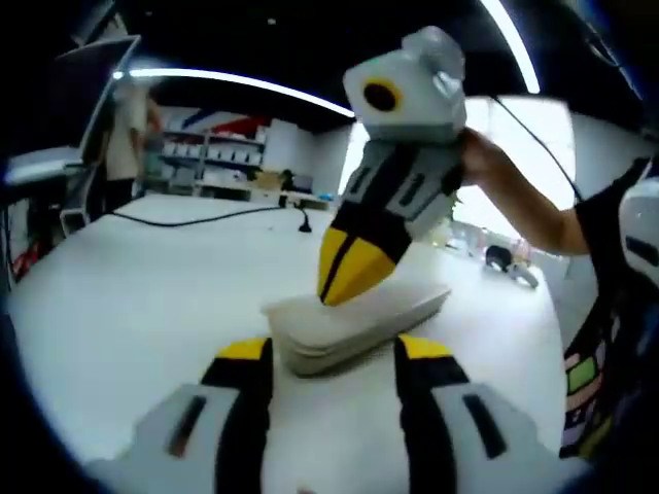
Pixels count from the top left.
Operator: Please tell me the depth of the point at <413, 327> as seen from the camera.
1) 13.4cm
2) 19.9cm
3) 6.1cm
4) 9.0cm
Robot: 2) 19.9cm
Operator: What's the depth of the point at <266, 157> in this frame?
1) 314.8cm
2) 659.9cm
3) 455.8cm
Robot: 3) 455.8cm
Operator: Please tell me the depth of the point at <328, 426> as seen from the camera.
1) 4.4cm
2) 8.2cm
3) 1.3cm
4) 2.4cm
Robot: 2) 8.2cm
Operator: How far into the scene is the point at <243, 267>, counting from the camera?
1) 12.9cm
2) 6.5cm
3) 25.9cm
Robot: 3) 25.9cm
Operator: Checking: how far is the point at <474, 116> from my camera right now?
1) 124.8cm
2) 203.1cm
Robot: 2) 203.1cm
Operator: Give me the range from the camera to the point at <487, 276>.
1) 50.5cm
2) 95.3cm
Robot: 1) 50.5cm
